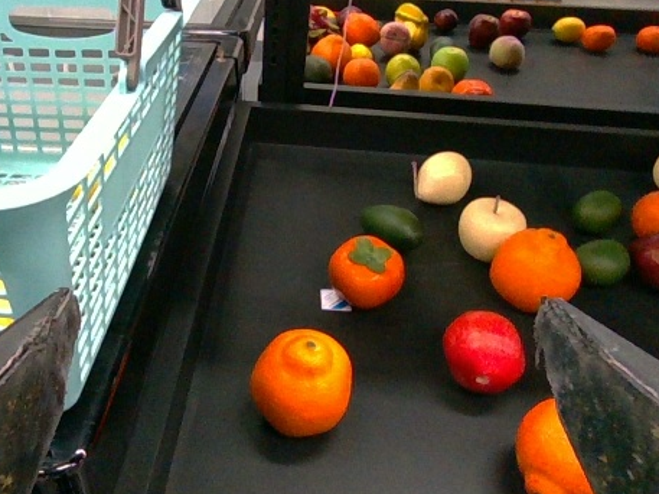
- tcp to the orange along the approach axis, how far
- That'd be 260 millimetres.
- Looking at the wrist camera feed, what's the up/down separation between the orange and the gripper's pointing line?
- Target offset 311 millimetres down.
